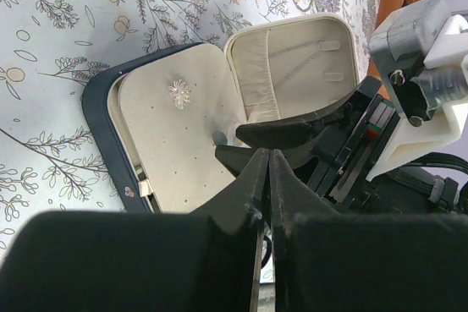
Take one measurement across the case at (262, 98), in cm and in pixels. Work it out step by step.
Actual size ≈ 20.1 cm
Edge pixels: (103, 157), (356, 64)
Size in the image = √((356 - 103)² + (157 - 64)²) = 270 px
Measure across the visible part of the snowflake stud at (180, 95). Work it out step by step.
Actual size ≈ 1.9 cm
Edge pixels: (173, 82), (186, 105)
Size in the image = √((186 - 173)² + (105 - 82)²) = 26 px
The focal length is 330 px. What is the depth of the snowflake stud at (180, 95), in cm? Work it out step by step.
Depth = focal length · actual size / size in the image = 330 · 1.9 / 26 = 24.1 cm
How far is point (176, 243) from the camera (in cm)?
3.3
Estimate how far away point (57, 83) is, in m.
0.199
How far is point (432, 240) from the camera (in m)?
0.033
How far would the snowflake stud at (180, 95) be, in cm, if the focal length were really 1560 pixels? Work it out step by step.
Depth = focal length · actual size / size in the image = 1560 · 1.9 / 26 = 114.0 cm
